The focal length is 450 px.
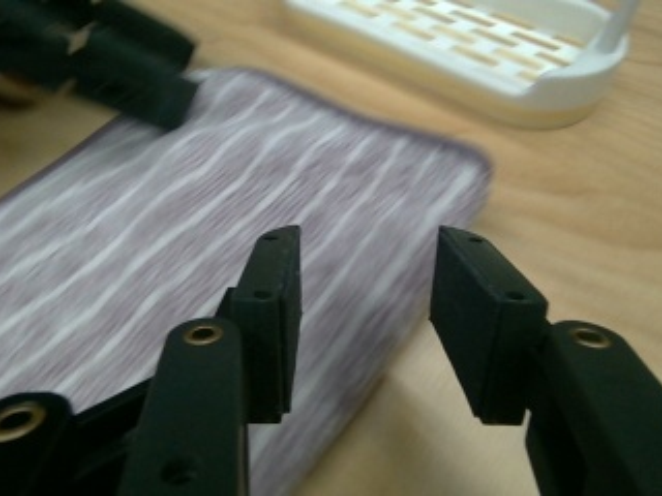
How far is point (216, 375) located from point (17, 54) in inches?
5.01

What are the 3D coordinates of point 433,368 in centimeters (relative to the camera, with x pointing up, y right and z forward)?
(-3.5, 3.0, 13.1)

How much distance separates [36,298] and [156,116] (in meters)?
0.077

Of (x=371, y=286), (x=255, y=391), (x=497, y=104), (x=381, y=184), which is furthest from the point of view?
(x=497, y=104)

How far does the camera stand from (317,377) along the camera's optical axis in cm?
12.4

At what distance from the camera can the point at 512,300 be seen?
0.072m

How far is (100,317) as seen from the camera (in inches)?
5.49

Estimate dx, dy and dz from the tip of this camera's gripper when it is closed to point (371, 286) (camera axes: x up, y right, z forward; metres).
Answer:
(-0.004, 0.003, 0.015)

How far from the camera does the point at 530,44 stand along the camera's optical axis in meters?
0.202

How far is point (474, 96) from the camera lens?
18.8cm

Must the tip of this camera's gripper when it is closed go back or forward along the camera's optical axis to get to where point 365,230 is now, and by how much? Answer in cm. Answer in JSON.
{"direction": "forward", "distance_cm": 3.0}

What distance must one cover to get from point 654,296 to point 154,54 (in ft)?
0.701

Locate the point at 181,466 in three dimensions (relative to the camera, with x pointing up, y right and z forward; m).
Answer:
(-0.024, -0.016, 0.048)

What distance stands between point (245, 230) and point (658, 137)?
172 millimetres

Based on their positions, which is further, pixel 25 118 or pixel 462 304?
pixel 25 118

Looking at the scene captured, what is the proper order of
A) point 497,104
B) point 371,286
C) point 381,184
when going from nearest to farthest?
1. point 371,286
2. point 381,184
3. point 497,104

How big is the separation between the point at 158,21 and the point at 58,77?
2.47 inches

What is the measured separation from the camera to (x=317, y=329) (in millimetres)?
119

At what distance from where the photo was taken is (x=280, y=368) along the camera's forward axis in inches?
2.96

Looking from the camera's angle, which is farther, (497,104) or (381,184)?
(497,104)

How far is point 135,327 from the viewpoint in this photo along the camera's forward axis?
5.42 inches

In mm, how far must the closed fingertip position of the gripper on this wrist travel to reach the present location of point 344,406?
38

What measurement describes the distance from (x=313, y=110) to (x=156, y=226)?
0.080 m

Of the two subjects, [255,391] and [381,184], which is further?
[381,184]

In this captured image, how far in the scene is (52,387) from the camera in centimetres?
12.7

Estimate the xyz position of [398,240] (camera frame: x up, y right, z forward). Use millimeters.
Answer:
(2, 20, 137)

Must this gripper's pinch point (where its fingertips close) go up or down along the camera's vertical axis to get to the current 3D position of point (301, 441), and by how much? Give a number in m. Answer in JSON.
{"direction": "down", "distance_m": 0.044}
